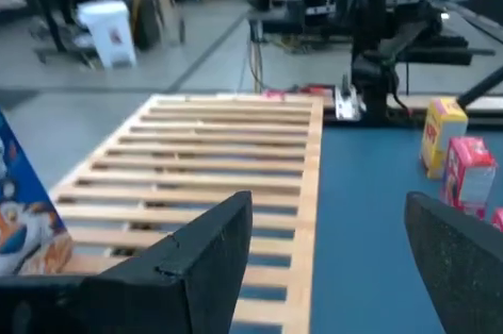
What advance is still needed to bring the fingertips level with the blue box at (2, 206)? Report lengths in mm. Number only.
80

what correction lines the end effector up with the blue box at (2, 206)? horizontal and vertical
Report lengths in mm.
left 185 / down 47

